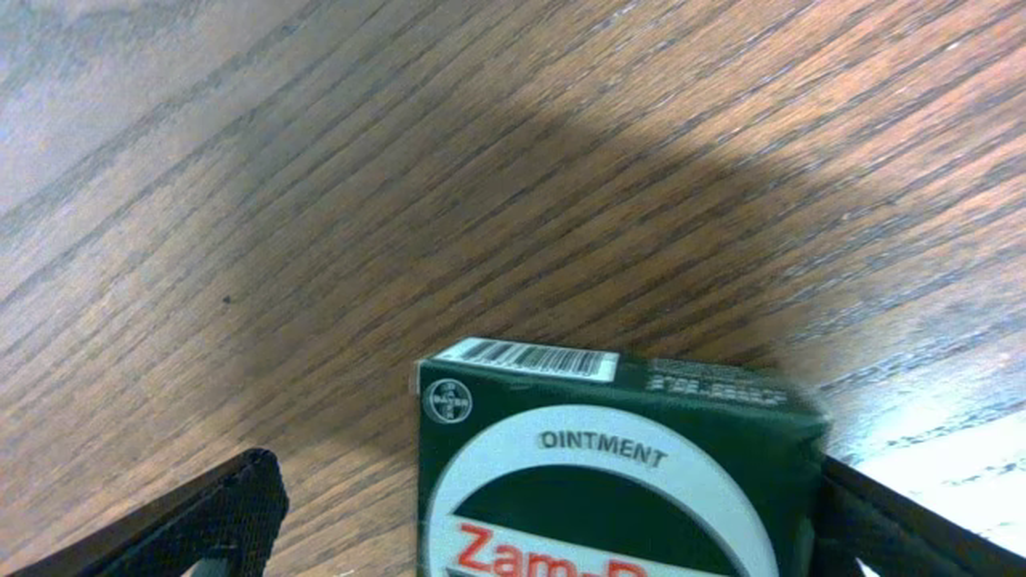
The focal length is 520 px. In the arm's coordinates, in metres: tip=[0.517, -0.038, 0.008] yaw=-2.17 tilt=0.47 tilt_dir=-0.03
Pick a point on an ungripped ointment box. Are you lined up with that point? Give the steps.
Ungripped ointment box: at (618, 457)
Going straight down, the gripper lands at: (512, 473)
Gap right in the picture ≈ 0.020 m
Gap up in the picture ≈ 0.010 m
Picture right, in the arm's axes = (cos(yaw), sin(yaw)) = (cos(-2.17), sin(-2.17)) = (-0.564, -0.826)
Picture up, in the arm's axes = (-sin(yaw), cos(yaw)) = (0.826, -0.564)
Move = gap right × picture right + gap up × picture up = 0.020 × (-0.564, -0.826) + 0.010 × (0.826, -0.564) = (-0.003, -0.022) m
Goal = tip + move = (0.517, -0.038) + (-0.003, -0.022) = (0.514, -0.060) m
Length of the move = √((-0.003)² + (-0.022)²) = 0.022 m
Lined up (within 0.02 m)? 0.022 ≥ 0.02, so no
